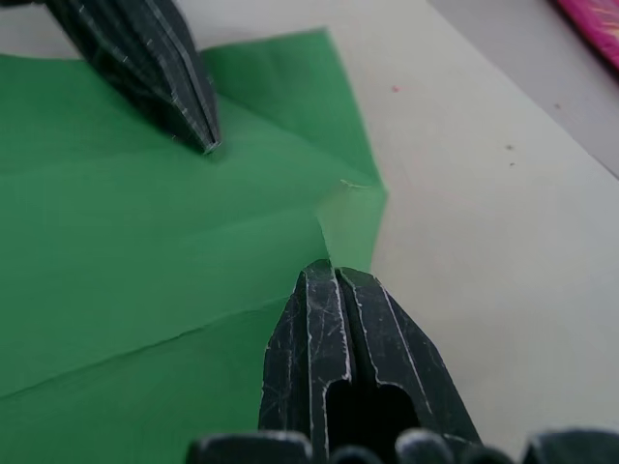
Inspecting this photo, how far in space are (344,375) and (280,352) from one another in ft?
0.041

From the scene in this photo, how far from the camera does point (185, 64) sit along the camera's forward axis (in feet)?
0.395

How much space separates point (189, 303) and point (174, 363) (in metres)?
0.016

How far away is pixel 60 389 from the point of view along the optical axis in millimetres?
87

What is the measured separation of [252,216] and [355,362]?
0.070m

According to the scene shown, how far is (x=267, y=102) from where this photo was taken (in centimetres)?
15.6

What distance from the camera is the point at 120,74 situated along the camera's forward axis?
0.117m

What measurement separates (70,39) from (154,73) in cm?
2.7

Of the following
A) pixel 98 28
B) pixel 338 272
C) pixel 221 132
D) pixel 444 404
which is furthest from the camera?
pixel 221 132

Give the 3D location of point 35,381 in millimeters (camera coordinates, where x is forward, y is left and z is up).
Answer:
(87, 63, -35)

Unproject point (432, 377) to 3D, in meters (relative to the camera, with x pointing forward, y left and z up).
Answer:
(0.060, -0.020, -0.023)

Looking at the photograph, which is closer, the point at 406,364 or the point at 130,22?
the point at 406,364

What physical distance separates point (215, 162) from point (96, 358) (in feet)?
0.235

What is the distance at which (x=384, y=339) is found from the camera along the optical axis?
65mm

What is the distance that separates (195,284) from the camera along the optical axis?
104 millimetres

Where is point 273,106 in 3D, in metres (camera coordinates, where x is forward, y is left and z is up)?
(0.155, 0.015, 0.051)

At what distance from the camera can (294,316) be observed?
0.070m

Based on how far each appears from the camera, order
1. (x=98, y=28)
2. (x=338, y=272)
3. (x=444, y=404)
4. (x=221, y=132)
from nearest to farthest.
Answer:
1. (x=444, y=404)
2. (x=338, y=272)
3. (x=98, y=28)
4. (x=221, y=132)

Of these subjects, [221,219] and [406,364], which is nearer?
[406,364]

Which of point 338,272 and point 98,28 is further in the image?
point 98,28

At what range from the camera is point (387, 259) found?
13.5 centimetres

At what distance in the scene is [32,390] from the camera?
0.086m

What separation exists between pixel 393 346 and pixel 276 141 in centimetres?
9.9
